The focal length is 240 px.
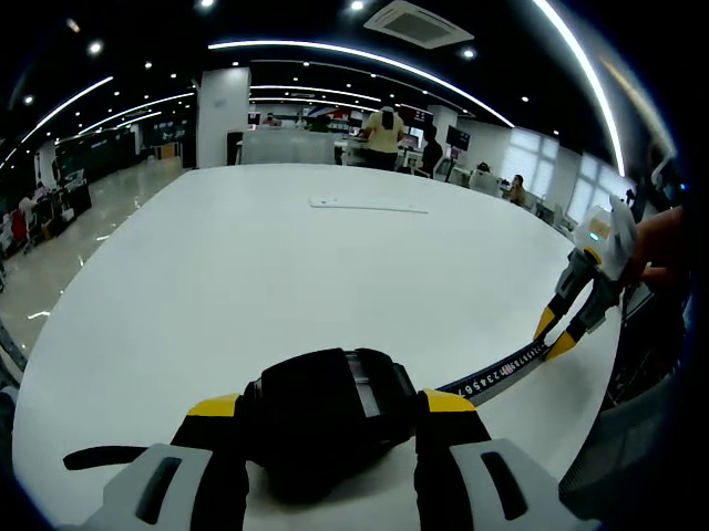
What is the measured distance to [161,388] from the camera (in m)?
0.13

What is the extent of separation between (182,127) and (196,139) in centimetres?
62.2

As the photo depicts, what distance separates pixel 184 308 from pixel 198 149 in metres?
6.05

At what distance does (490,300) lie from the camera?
28.0 cm

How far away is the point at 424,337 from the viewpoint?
0.706 ft

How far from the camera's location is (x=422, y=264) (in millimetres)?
331

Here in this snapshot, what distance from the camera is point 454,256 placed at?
1.220 feet

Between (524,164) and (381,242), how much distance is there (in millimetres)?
6566

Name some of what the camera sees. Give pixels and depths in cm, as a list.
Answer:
- hard case [316, 429]: 6.9 cm

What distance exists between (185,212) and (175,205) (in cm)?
8.8

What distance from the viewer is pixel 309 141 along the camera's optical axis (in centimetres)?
101.1

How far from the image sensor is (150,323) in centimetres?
17.5

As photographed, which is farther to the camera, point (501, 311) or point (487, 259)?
point (487, 259)

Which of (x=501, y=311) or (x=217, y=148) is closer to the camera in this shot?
(x=501, y=311)

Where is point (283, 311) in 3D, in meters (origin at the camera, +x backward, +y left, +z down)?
(-0.222, 0.058, 0.030)

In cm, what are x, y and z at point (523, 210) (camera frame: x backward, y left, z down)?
(-111.5, -114.3, -44.3)

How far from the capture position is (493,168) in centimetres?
498.8

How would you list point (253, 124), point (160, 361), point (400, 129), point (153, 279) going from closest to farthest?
point (160, 361)
point (153, 279)
point (400, 129)
point (253, 124)
